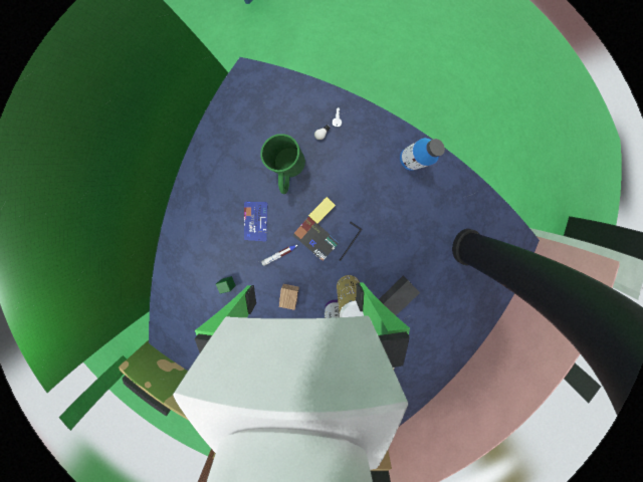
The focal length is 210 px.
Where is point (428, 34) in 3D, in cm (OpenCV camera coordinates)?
(75.6, -145.9, 86.4)

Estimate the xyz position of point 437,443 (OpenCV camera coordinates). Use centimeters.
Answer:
(38.1, 66.4, 39.9)

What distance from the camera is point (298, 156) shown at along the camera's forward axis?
1.084ft

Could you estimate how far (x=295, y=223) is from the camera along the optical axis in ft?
1.478

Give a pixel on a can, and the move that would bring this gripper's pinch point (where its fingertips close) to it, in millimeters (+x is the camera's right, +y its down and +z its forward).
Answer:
(348, 296), offset (60, 54, 192)

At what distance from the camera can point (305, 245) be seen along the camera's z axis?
1.505ft

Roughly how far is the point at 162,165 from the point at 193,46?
35.4 cm

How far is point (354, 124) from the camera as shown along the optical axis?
40.5 centimetres

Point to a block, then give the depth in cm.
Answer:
(322, 210), 42.2 cm

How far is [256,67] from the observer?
1.240 ft

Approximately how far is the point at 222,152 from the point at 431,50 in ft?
5.025

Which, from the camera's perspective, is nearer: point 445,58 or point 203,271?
point 203,271

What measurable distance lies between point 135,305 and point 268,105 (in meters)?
0.837

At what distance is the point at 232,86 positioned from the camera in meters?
0.388

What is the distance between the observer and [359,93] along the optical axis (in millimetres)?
1001

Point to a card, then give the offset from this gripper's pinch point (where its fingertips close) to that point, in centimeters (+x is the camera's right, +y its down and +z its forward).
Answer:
(315, 238), offset (0.2, -4.9, 28.2)

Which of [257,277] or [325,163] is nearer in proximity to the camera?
[325,163]

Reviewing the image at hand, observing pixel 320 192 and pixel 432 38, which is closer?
pixel 320 192

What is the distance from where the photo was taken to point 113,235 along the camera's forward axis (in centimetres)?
38.9

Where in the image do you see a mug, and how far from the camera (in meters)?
[282,159], 0.420 meters

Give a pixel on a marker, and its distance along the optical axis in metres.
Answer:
(278, 255), 0.452 metres

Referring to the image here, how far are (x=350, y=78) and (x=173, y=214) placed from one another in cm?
115.4

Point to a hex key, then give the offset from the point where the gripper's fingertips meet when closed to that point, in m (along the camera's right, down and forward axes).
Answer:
(352, 241), offset (0.079, -0.043, 0.280)
